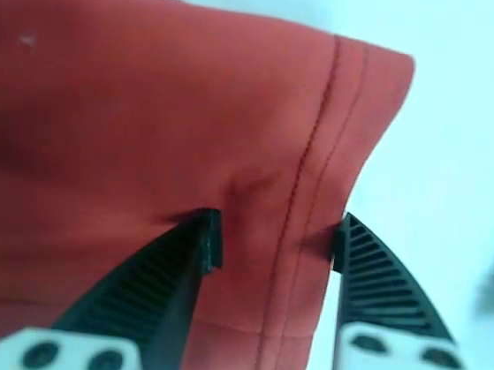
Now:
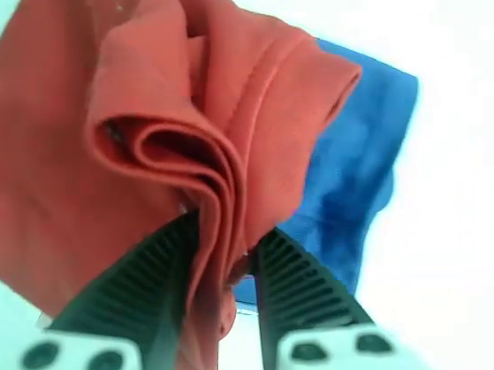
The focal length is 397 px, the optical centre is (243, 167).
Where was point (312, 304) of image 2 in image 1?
on the gripper
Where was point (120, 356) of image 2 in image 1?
on the gripper
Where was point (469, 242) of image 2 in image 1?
out of view
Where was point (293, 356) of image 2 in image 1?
on the gripper
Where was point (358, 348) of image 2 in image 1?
on the gripper
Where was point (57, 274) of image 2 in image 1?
out of view
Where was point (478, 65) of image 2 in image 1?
out of view
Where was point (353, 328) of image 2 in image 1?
on the gripper
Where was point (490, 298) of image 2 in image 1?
out of view
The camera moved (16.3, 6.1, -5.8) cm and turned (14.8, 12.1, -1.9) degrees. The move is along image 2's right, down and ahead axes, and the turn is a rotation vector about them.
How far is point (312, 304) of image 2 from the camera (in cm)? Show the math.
Same point in image 1: it moves with the camera, so can't triangulate
Depth by eye ≈ 9.0 cm
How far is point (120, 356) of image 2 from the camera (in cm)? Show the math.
Same point in image 1: it moves with the camera, so can't triangulate
Depth by eye ≈ 7.2 cm
